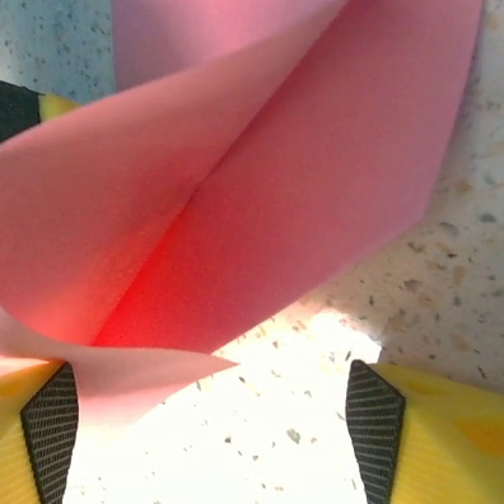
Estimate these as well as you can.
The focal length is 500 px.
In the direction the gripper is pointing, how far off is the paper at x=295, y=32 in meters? 0.029 metres.
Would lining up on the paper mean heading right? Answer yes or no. Yes.
